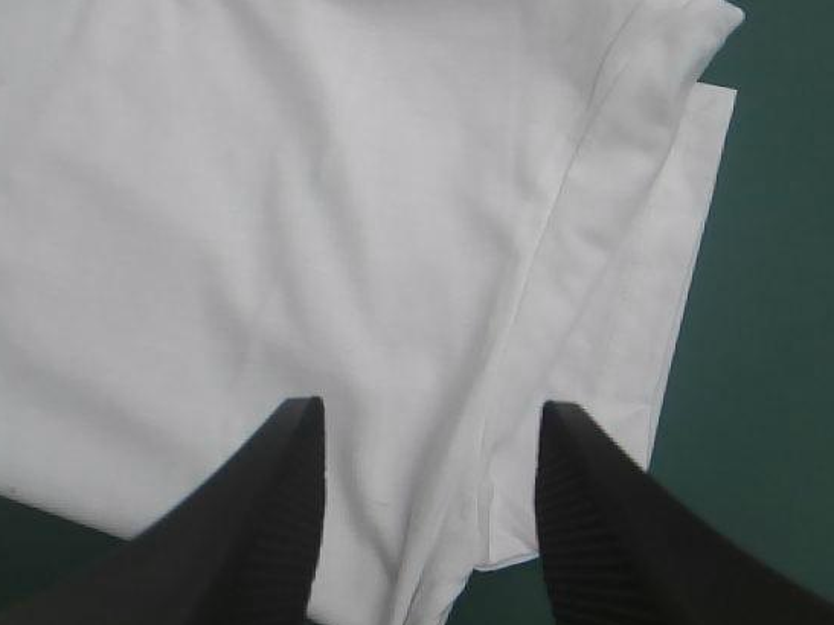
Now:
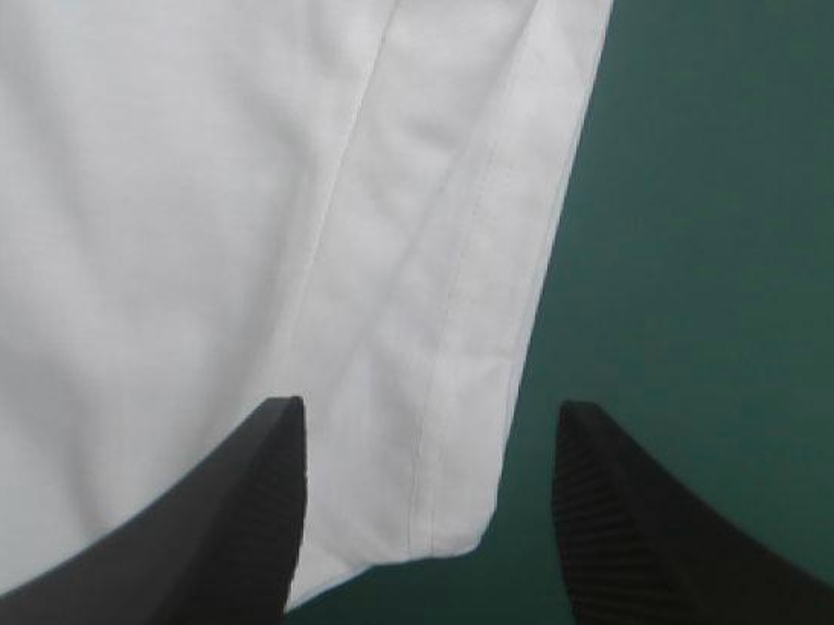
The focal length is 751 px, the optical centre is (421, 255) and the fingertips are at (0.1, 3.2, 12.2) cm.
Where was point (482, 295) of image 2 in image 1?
[628, 358]
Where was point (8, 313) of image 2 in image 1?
[312, 345]
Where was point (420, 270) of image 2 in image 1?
[582, 337]
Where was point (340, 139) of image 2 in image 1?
[534, 240]
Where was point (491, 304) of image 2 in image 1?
[635, 364]
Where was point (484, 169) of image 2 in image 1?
[629, 268]
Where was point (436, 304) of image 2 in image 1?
[594, 362]
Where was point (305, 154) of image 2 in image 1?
[510, 249]
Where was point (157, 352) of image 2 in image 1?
[406, 377]
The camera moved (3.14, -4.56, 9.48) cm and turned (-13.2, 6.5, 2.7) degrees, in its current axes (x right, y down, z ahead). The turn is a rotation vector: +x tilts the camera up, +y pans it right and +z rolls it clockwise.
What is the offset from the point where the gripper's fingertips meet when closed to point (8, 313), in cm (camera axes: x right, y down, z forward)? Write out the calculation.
Match in image 1: (312, 345)
Lens distortion: small
With the camera's turn undone = (312, 345) rotated by (13.2, -6.5, -2.7) degrees = (223, 178)
Shift in x = 223 - 8 = 215 px
Pixels from centre = 223 - 421 = -198 px
Depth = (focal length * move right - pixels from centre * move ahead) / shift = (751 * 3.14 - (-198) * 9.48) / 215 = (2358.14 - (-1877.04)) / 215 = 4235.18 / 215 = 19.7 cm
Right of the camera = (x - centre x) * depth / focal length = (8 - 421) * 19.7 / 751 = -10.8 cm
Down from the camera = (y - centre y) * depth / focal length = (313 - 255) * 19.7 / 751 = 1.5 cm
From the fingertips = (right, down, depth) - fingertips = (-10.8, 1.5, 19.7) - (0.1, 3.2, 12.2) = (-10.9, -1.7, 7.5) cm
Between the fingers? no
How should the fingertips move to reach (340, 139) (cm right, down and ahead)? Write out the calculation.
Match in image 1: (534, 240)
Lens distortion: small
With the camera's turn undone = (534, 240) rotated by (13.2, -6.5, -2.7) degrees = (445, 60)
Shift in x = 445 - 340 = 105 px
Pixels from centre = 445 - 421 = 24 px
Depth = (focal length * move right - pixels from centre * move ahead) / shift = (751 * 3.14 - 24 * 9.48) / 105 = (2358.14 - 227.52) / 105 = 2130.62 / 105 = 20.3 cm
Right of the camera = (x - centre x) * depth / focal length = (340 - 421) * 20.3 / 751 = -2.2 cm
Down from the camera = (y - centre y) * depth / focal length = (139 - 255) * 20.3 / 751 = -3.1 cm
From the fingertips = (right, down, depth) - fingertips = (-2.2, -3.1, 20.3) - (0.1, 3.2, 12.2) = (-2.3, -6.3, 8.1) cm
Between the fingers? no
